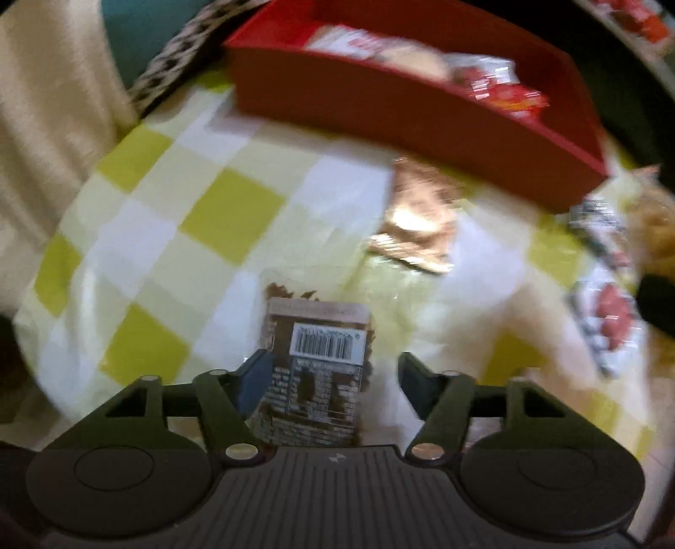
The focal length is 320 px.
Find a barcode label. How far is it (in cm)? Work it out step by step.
Pixel: (331, 343)
Edges: (291, 337), (365, 348)
Apparent size = sqrt((365 - 291)^2 + (348 - 337)^2) = 75 px
Real size: about 3.7 cm
Depth = focal length * real size / apparent size = 320 * 3.7 / 75 = 15.8 cm
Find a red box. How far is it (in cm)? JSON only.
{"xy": [549, 161], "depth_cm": 17.3}
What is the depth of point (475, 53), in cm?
25.3
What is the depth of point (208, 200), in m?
0.198
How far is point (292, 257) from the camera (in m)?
0.195
